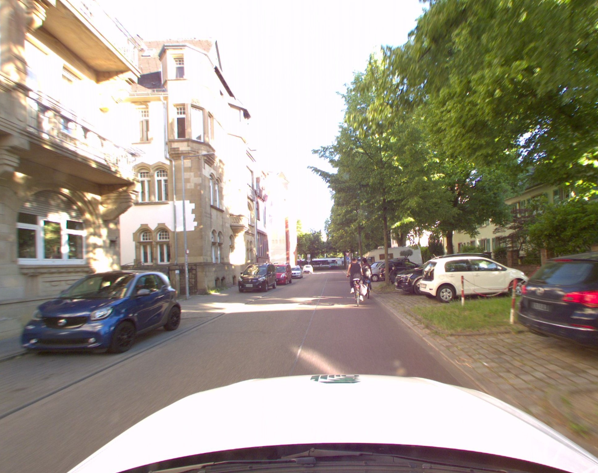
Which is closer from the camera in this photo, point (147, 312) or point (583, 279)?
point (583, 279)

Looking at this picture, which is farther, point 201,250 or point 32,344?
point 201,250

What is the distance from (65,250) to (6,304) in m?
2.34

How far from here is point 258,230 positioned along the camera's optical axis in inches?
1254

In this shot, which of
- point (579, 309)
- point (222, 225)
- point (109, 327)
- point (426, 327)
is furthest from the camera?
point (222, 225)

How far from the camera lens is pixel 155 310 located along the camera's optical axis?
23.2ft

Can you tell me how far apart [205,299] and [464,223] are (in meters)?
18.1

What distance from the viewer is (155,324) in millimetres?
6967

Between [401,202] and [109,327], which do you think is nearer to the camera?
[109,327]

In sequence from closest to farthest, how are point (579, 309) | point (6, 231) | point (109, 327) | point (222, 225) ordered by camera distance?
point (579, 309) < point (109, 327) < point (6, 231) < point (222, 225)

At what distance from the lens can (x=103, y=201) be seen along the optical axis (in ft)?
34.5

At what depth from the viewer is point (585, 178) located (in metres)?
9.08

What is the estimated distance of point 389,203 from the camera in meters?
15.5

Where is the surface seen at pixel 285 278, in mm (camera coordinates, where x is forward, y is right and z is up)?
(24878, -991, -3513)

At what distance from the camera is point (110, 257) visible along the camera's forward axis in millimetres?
10672

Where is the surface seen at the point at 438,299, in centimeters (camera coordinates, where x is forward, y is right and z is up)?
(993, 494, -221)

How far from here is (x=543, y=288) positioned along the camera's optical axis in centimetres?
395

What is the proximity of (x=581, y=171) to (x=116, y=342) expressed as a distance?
13.1 meters

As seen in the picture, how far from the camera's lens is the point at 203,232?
18.2 meters

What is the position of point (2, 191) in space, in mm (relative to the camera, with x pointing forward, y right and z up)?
(7644, -6636, 957)

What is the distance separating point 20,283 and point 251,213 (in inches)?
899

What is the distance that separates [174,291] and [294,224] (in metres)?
52.6

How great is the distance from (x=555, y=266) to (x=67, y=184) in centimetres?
1187
